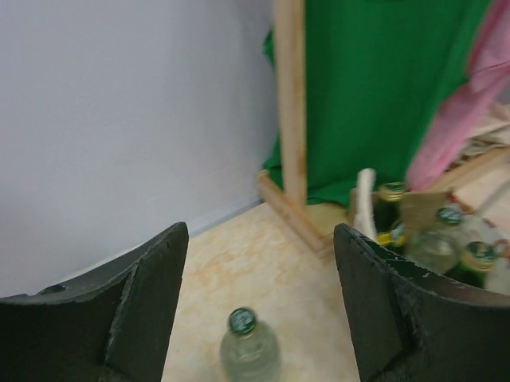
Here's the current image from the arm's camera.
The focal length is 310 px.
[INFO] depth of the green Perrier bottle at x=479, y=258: 28.9 centimetres
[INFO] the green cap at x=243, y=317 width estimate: 2.6 centimetres
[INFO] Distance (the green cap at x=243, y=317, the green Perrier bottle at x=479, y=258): 22.8 centimetres
